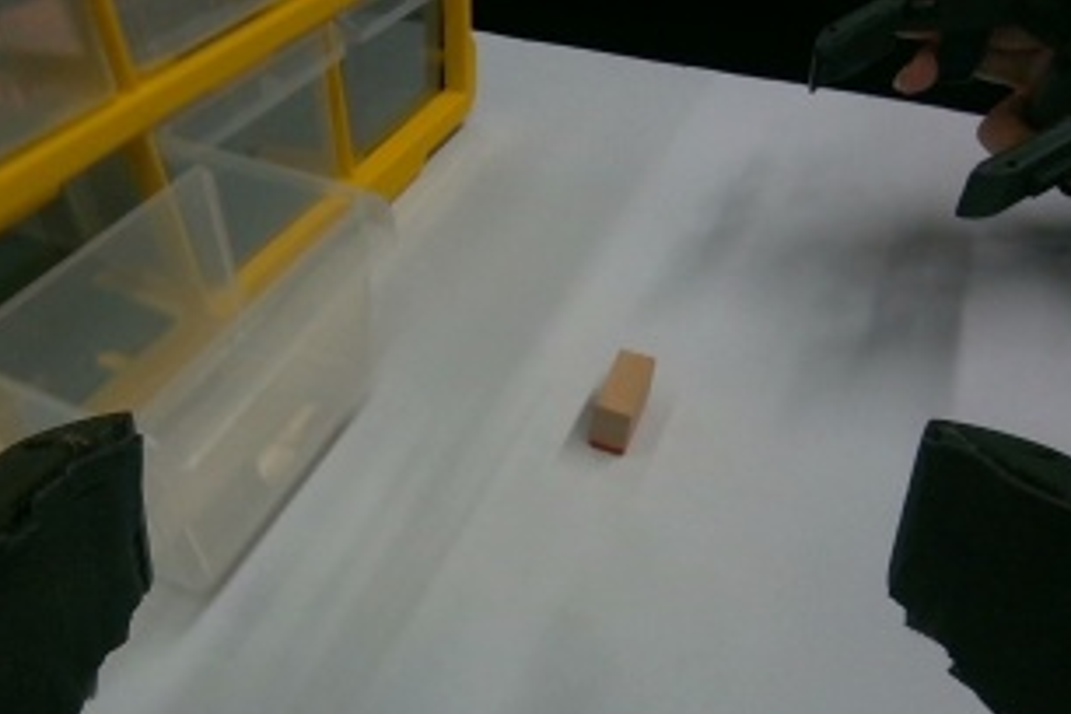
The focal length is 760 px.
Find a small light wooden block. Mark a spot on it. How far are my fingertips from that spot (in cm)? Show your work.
Where the fingertips would meet: at (512, 467), depth ≈ 11.4 cm
Small light wooden block: at (631, 376), depth ≈ 29.9 cm
Ahead = object depth − fingertip depth = 29.9 − 11.4 = 18.5 cm
Right of the fingertips ≈ 6.2 cm
Down from the fingertips ≈ -2.4 cm
Distance = √(ahead² + right² + down²) = √(18.5² + 6.2² + (-2.4)²) = 19.7 cm
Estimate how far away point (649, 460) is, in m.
0.302
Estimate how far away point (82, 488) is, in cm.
7.6
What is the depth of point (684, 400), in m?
0.324
